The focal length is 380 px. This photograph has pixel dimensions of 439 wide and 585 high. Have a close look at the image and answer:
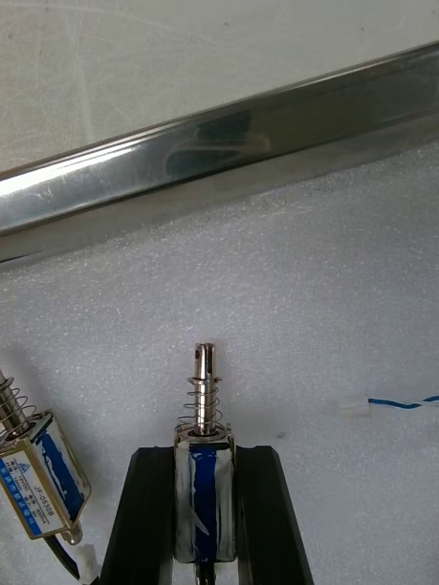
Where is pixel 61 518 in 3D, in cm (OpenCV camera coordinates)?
(-4.3, 6.2, 10.2)

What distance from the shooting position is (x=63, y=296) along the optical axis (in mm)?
108

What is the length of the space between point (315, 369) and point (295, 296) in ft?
0.07

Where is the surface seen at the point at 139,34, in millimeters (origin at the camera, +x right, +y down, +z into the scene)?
(-21, -67, 95)

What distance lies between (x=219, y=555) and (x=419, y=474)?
6.7 centimetres

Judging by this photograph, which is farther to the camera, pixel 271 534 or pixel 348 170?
pixel 348 170

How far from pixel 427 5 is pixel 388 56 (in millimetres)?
42

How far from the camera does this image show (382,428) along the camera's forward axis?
0.12 meters

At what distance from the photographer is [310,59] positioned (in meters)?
0.10

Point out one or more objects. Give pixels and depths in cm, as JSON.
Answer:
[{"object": "metal tray", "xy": [217, 166], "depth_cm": 7.3}]

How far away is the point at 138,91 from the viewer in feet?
0.32

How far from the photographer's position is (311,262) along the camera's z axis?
10.5cm

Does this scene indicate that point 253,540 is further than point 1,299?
No

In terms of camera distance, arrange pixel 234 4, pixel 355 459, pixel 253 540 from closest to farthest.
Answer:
pixel 253 540 < pixel 234 4 < pixel 355 459

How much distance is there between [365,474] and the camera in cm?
11.8

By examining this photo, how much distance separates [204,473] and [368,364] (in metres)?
0.06

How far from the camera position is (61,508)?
0.337 feet

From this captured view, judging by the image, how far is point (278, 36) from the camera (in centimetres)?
9.5
